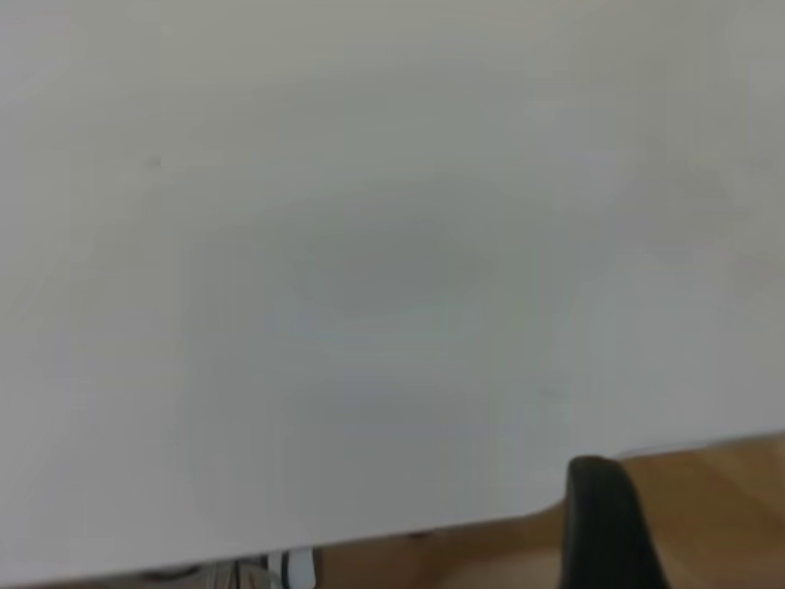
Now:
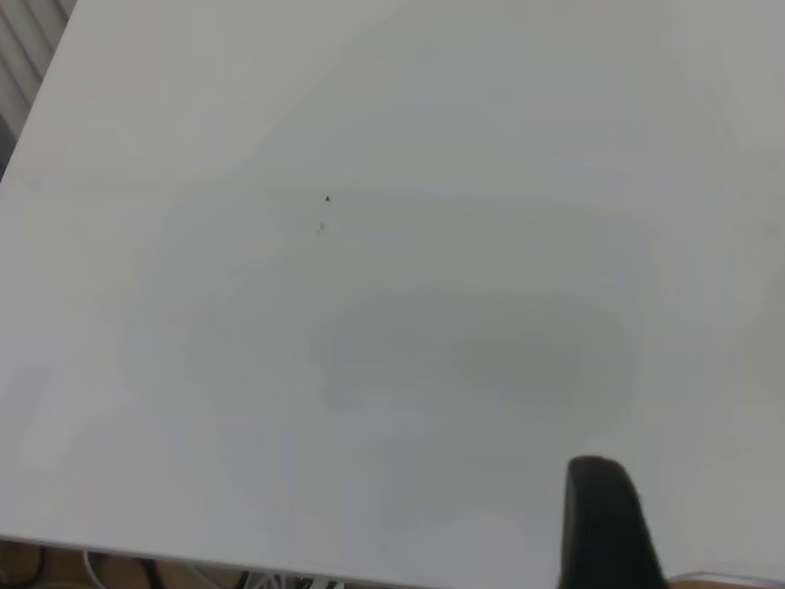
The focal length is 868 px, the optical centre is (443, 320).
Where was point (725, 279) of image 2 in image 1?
[605, 148]
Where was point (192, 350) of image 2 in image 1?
[70, 354]
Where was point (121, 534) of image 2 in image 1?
[49, 562]
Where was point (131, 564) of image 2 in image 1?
hidden
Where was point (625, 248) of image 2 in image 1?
[497, 138]
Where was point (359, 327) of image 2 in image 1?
[242, 287]
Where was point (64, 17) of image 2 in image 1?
out of view
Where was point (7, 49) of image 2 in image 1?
out of view
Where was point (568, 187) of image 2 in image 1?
[425, 84]
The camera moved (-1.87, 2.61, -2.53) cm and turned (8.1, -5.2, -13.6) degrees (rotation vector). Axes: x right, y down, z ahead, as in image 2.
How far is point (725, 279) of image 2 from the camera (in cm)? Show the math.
Same point in image 1: (605, 148)
Lens distortion: small
Corrected for the turn = (605, 148) rotated by (-8.1, 5.2, 13.6) degrees = (707, 322)
Disparity in y = 322 − 279 = 43 px
Pixels from centre = 322 − 320 = 2 px
Depth = (focal length × move down − pixels from centre × move ahead) ÷ disparity = (868 × 2.61 − 2 × (-2.53)) ÷ 43 = (2265.48 − (-5.06)) ÷ 43 = 2270.54 ÷ 43 = 52.8 cm
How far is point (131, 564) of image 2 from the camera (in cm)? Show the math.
Same point in image 1: hidden, so can't triangulate
Depth ≈ 128.5 cm
